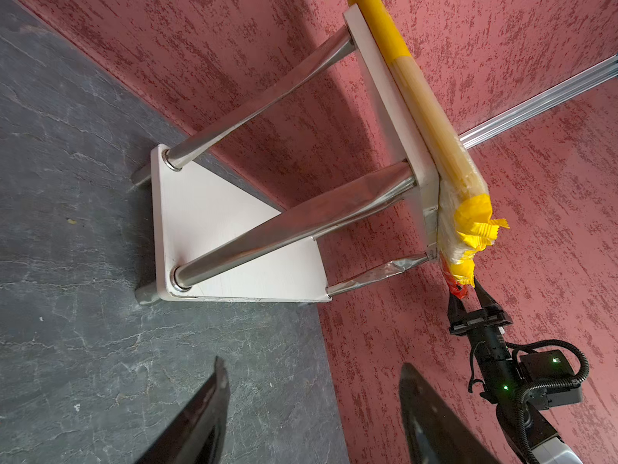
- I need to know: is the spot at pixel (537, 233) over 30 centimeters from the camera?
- yes
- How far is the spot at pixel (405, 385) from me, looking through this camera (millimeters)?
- Somewhere near 87 millimeters.
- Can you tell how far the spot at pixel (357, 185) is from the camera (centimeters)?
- 22.9 centimeters, roughly.
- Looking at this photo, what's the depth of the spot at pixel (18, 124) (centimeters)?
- I'd say 27.8 centimeters.
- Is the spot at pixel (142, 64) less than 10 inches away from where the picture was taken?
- no
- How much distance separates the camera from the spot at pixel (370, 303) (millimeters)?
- It's 767 millimeters away.
